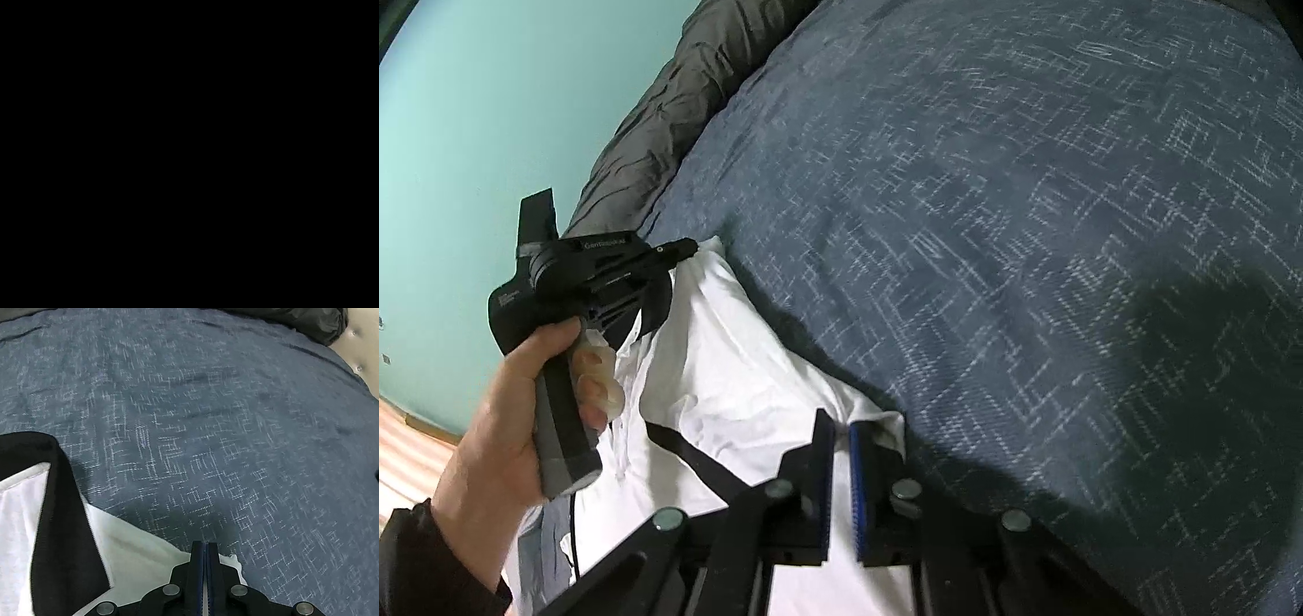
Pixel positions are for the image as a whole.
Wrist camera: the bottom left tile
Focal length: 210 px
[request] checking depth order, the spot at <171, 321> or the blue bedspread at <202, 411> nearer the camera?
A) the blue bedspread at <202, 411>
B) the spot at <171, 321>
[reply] A
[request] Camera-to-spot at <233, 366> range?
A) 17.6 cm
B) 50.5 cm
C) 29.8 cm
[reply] C
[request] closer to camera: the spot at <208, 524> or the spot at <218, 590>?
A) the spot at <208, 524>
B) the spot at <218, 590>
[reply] B
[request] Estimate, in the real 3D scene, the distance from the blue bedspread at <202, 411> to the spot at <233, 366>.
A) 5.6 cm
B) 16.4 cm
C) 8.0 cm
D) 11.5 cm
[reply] D
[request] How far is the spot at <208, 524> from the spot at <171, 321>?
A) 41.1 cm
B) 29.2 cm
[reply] A
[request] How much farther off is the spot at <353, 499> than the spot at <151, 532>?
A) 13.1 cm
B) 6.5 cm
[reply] B
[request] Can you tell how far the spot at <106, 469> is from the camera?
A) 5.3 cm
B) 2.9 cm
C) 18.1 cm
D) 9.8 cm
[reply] C
